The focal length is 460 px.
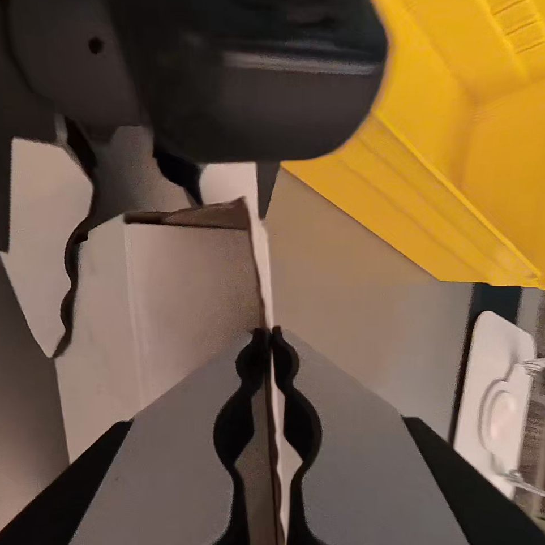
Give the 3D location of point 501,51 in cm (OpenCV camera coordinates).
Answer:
(19.9, -17.8, 44.8)

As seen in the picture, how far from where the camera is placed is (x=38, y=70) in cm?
13.8

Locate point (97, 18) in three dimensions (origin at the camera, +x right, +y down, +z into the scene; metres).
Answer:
(-0.046, -0.062, 0.138)

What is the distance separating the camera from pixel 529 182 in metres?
0.43

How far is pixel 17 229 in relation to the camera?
6.31 inches

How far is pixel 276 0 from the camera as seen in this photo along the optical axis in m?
0.08

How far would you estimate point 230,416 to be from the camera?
9.5 cm

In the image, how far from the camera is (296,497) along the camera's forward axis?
0.07m

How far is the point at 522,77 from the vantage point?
18.39 inches

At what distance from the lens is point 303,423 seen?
96mm

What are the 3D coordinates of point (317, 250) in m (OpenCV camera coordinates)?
(0.034, -0.009, 0.351)

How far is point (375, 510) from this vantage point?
0.07 meters
